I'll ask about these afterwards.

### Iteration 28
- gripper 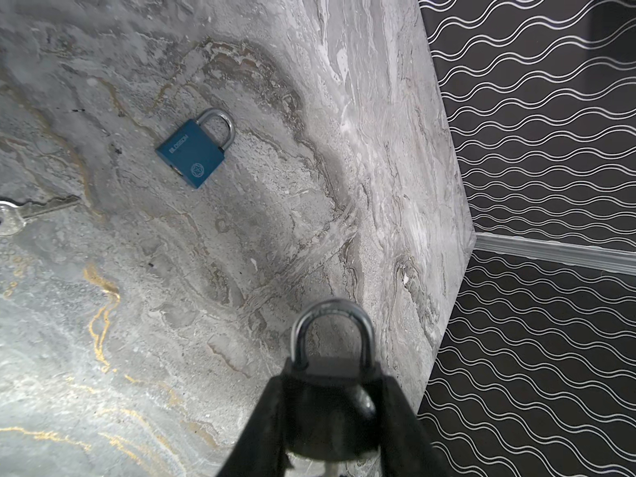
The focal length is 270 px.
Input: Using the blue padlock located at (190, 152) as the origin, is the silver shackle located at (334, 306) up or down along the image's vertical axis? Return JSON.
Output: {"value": "down"}

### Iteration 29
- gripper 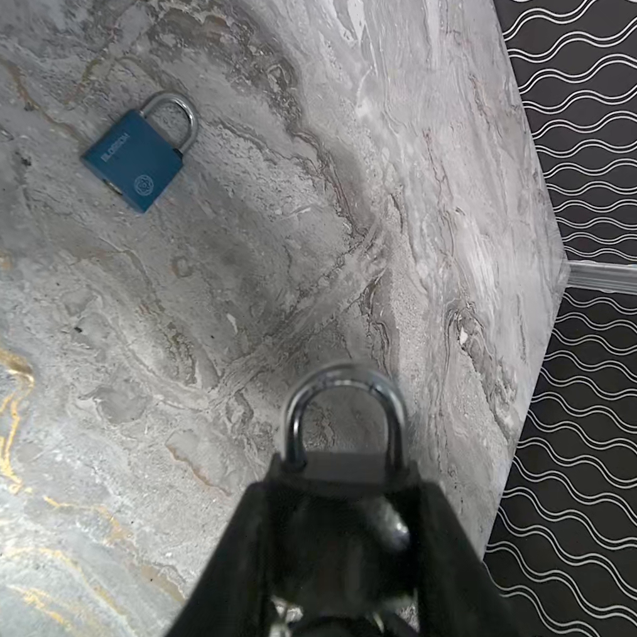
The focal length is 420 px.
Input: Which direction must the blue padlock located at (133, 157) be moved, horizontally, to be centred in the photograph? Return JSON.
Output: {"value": "right"}
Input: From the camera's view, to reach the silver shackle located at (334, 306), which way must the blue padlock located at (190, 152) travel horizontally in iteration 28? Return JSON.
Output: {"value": "right"}
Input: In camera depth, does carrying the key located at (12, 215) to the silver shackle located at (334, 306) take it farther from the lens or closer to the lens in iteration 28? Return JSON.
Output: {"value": "closer"}
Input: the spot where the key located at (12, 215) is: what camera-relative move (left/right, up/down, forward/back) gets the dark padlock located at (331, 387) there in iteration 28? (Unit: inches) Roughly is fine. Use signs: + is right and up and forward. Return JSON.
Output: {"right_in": -7, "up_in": 2, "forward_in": 3}
